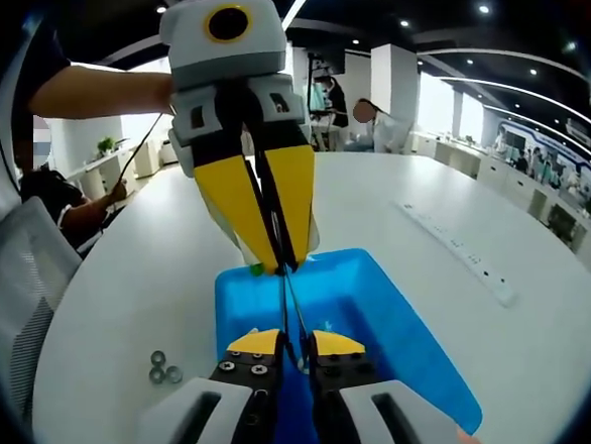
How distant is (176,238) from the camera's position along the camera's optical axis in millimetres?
279

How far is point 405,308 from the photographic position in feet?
0.386

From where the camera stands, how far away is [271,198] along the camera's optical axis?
0.270ft

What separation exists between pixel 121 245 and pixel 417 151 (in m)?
3.348

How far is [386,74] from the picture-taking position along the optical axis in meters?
2.852

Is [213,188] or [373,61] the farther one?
[373,61]

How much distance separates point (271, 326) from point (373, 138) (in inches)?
85.77

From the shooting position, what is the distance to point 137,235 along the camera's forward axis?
0.285 meters

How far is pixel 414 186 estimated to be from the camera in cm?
47.5

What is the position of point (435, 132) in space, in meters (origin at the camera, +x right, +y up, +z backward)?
(3.059, 2.024, -3.663)

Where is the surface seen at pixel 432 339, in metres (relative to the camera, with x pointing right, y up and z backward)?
(0.080, -0.068, -0.091)

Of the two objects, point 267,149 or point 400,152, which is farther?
point 400,152

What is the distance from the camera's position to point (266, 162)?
8.4 centimetres

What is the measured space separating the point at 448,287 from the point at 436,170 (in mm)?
656

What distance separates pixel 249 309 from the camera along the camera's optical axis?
0.161m

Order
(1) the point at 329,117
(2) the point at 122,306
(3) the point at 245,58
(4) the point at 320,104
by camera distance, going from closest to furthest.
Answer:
(3) the point at 245,58, (2) the point at 122,306, (4) the point at 320,104, (1) the point at 329,117

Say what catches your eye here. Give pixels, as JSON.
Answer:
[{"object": "thin tweezers", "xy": [286, 302]}]

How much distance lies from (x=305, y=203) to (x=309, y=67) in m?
1.952
